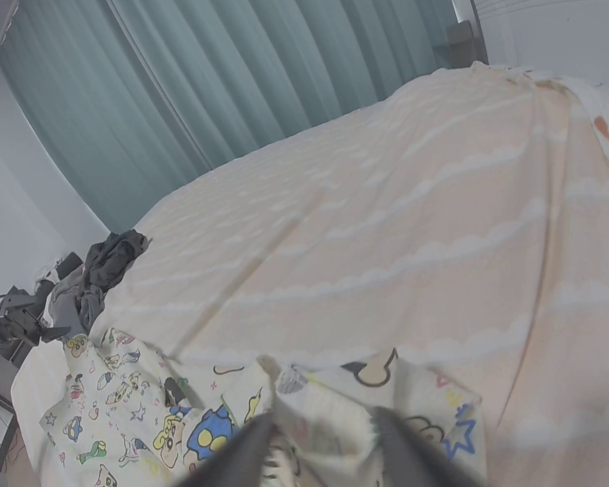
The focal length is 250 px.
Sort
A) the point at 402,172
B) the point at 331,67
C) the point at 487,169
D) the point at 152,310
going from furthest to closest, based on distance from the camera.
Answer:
1. the point at 331,67
2. the point at 152,310
3. the point at 402,172
4. the point at 487,169

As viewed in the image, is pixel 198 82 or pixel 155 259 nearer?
pixel 155 259

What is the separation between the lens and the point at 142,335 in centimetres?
34.7

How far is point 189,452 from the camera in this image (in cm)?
13.3

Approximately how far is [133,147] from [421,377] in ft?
7.38

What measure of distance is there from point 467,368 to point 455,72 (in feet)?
2.04

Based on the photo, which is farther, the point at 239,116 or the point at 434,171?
the point at 239,116

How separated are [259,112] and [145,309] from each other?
1.38 metres

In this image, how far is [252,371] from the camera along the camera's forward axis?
128 mm

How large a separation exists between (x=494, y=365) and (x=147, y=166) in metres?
2.25

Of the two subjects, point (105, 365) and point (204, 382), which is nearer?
point (204, 382)

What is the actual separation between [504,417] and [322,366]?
12.2 cm

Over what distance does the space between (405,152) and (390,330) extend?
0.22m

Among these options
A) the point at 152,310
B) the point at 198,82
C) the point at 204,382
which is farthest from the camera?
the point at 198,82

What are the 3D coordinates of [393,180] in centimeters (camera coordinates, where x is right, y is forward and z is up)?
(10.0, 27.8, 7.3)

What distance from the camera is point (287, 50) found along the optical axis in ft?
3.96

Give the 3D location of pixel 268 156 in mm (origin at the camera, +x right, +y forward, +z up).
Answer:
(-136, 958, 333)

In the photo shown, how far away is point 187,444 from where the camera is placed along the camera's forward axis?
138 mm

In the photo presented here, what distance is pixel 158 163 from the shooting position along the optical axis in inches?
69.40

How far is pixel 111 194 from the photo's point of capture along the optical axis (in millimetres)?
2005

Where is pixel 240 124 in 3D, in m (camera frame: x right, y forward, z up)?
(-0.402, 1.519, 0.749)

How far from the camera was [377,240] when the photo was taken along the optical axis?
0.769ft

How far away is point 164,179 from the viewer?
6.070ft
